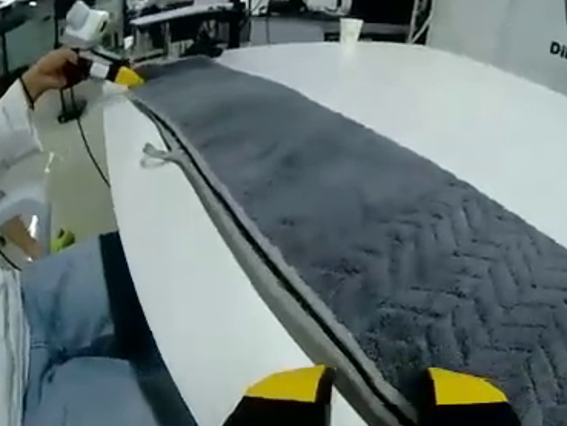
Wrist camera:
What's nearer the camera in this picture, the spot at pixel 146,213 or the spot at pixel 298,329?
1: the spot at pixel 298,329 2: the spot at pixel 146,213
1: the spot at pixel 298,329
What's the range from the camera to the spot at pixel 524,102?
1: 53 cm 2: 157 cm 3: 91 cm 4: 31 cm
1: 53 cm
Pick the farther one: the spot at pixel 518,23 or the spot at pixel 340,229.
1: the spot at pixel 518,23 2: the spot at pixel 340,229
1: the spot at pixel 518,23
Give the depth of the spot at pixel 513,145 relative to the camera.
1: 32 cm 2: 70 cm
1: 32 cm
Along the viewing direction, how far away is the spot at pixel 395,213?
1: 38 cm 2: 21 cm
2: 21 cm
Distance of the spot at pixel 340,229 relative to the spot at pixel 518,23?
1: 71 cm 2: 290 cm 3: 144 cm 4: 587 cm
2: 290 cm
